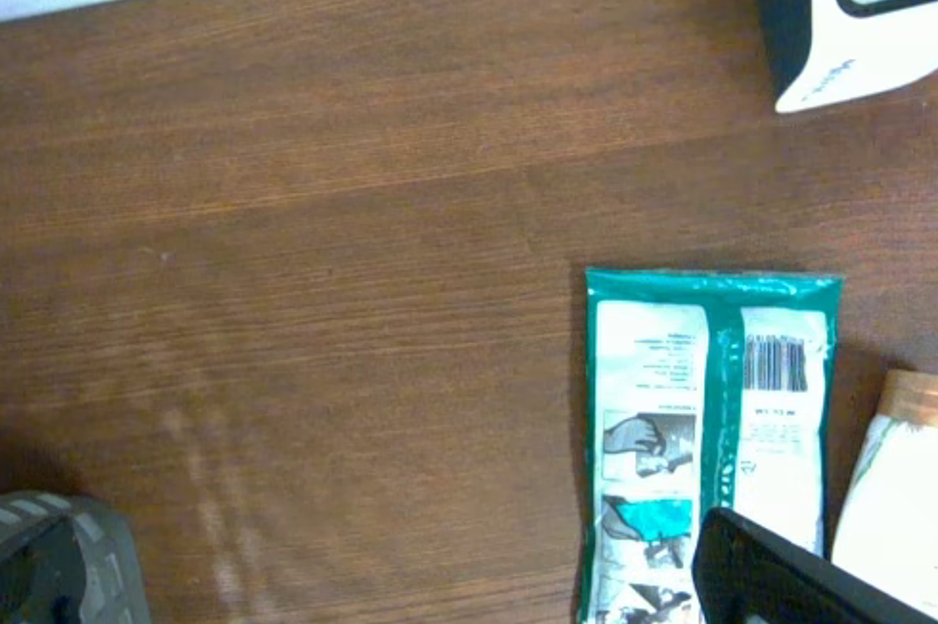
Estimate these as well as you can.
<question>What's the sideways correction so the jaws line up with the bottle?
A) 0.27 m left
B) 0.27 m right</question>
<answer>B</answer>
<question>On which side, left or right, of the fingers is the green packet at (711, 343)?
A) right
B) left</question>
<answer>A</answer>
<question>Horizontally speaking, is the barcode right of the tool tip?
A) Yes
B) No</question>
<answer>A</answer>
<question>How far in the gripper's pointing direction does the bottle lie beyond the fingertips?
A) 0.24 m
B) 0.17 m</question>
<answer>B</answer>
